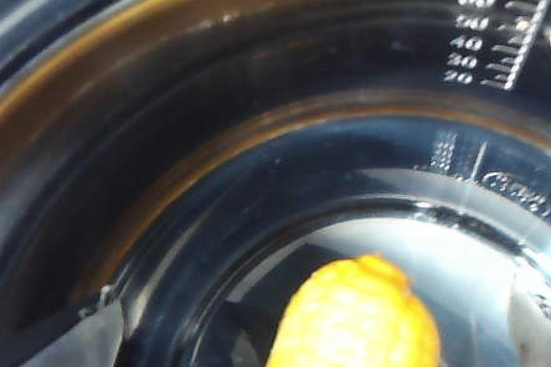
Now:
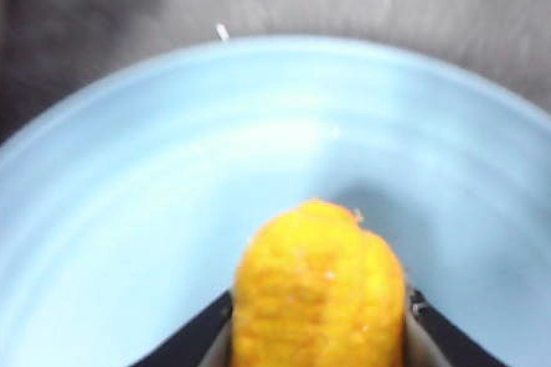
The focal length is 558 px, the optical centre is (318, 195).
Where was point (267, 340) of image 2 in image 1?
moved
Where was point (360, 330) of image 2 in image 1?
moved
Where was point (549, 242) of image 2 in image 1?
out of view
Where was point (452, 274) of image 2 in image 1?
out of view
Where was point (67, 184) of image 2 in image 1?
out of view
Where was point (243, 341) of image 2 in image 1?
moved
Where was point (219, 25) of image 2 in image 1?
out of view
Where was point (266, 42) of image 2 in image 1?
out of view
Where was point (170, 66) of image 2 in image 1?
out of view
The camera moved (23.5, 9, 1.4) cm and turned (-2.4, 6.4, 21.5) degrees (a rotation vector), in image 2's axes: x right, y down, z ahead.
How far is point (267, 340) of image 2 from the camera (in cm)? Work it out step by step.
Match in image 1: it moved, so can't triangulate
Depth: about 10.3 cm
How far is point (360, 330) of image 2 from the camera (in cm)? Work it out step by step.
Match in image 1: it moved, so can't triangulate
Depth: about 10.4 cm
